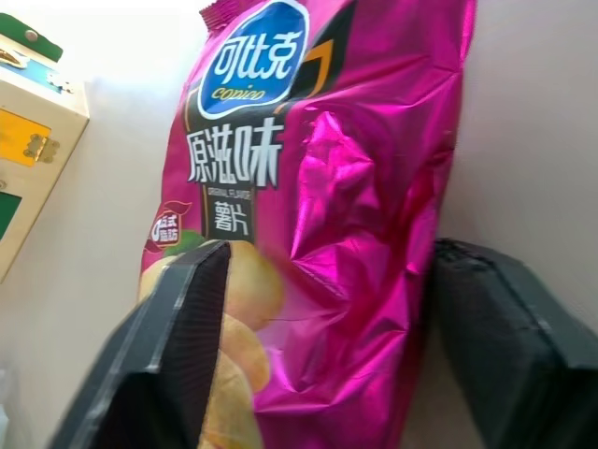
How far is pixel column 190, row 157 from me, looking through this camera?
14.4cm
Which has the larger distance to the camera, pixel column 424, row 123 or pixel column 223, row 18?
Pixel column 223, row 18
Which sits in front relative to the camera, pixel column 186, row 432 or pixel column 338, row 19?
Pixel column 186, row 432
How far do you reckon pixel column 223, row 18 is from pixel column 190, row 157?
6.5cm
